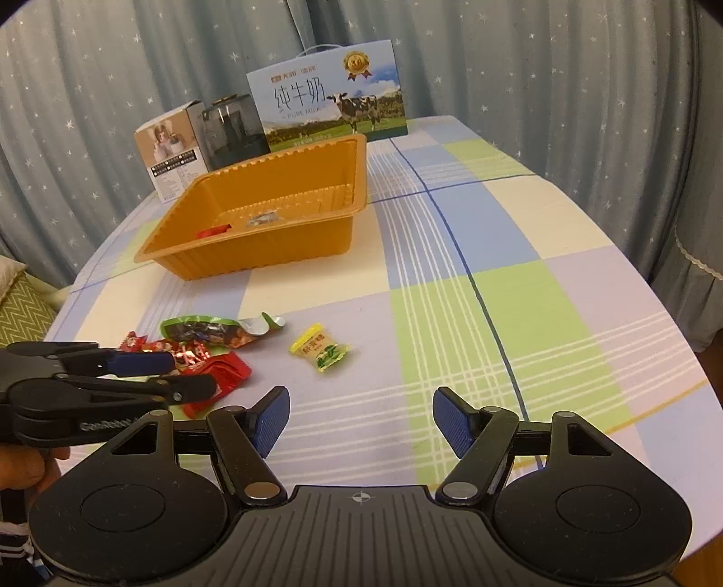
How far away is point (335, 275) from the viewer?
326 mm

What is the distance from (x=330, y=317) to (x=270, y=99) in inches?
19.39

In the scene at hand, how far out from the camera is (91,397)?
0.121 metres

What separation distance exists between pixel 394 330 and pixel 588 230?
0.246 m

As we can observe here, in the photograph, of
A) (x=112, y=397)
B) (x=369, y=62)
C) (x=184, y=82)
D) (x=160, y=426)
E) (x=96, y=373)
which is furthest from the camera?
(x=184, y=82)

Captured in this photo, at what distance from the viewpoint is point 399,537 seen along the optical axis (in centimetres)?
4.5

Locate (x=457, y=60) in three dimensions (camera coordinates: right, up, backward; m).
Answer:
(0.240, 0.627, -0.644)

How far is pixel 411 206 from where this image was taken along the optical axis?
0.393 meters

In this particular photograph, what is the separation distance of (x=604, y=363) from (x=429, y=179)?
33.6 centimetres

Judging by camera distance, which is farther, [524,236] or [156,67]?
[156,67]

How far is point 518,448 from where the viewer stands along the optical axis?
8.1 cm

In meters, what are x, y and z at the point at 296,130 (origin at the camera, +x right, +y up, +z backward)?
(-0.126, 0.351, -0.578)

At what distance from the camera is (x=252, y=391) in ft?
0.807

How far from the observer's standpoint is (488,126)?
76.8cm

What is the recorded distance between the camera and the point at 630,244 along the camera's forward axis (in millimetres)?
954

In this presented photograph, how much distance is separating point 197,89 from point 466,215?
0.770 meters

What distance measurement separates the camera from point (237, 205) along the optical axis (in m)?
0.477

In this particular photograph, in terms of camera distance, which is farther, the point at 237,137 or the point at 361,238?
the point at 237,137

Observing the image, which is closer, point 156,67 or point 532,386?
point 532,386

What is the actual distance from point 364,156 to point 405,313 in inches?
8.09

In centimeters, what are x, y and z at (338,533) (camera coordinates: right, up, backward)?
(-0.4, -3.6, -4.6)

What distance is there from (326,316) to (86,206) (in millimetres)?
1098

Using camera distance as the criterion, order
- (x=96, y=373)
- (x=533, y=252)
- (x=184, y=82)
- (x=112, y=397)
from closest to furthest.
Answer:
(x=112, y=397)
(x=96, y=373)
(x=533, y=252)
(x=184, y=82)
